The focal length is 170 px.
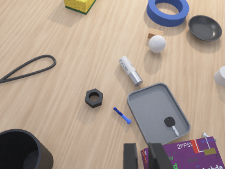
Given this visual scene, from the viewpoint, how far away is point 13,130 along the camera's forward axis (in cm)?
22.4

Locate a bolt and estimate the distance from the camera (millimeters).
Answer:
[122,116], 331 millimeters

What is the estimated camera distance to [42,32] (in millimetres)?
432

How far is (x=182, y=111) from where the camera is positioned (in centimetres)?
34.8

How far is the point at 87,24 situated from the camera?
45.0cm

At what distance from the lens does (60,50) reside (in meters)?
0.409

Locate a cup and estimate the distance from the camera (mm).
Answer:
[12,161], 263 mm

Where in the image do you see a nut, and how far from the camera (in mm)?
(92, 93), 349 mm

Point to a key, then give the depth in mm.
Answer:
(171,123), 328 mm

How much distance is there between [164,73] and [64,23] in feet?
0.907

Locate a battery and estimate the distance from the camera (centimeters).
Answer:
(130,71), 36.5 centimeters

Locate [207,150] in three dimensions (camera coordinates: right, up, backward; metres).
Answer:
(0.162, -0.112, -0.278)

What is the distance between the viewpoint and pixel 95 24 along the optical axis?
45.2 centimetres

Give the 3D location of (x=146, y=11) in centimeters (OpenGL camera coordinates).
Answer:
(9.5, 19.9, -48.2)

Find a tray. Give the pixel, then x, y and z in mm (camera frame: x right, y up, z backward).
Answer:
(155,112), at (87, -57, -341)

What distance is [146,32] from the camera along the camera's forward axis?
447 millimetres

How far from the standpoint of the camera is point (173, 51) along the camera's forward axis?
0.423 m
